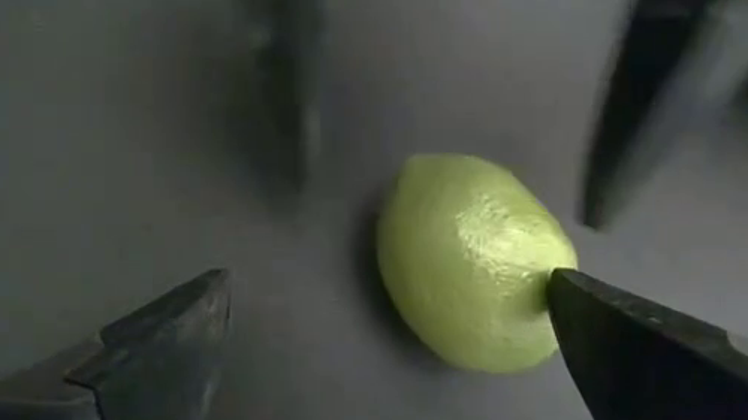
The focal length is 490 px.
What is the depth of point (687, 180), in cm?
18.7
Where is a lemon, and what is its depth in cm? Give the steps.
Location: (474, 244)
Endpoints: (448, 362), (495, 165)
Apparent span = √((495 − 448)² + (362 − 165)²) = 203 px
Actual span ≈ 5.4 cm
Distance from the camera = focal length × actual span / apparent span = 490 × 5.4 / 203 = 13.0 cm
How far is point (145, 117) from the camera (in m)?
0.156
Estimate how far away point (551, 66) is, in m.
0.191
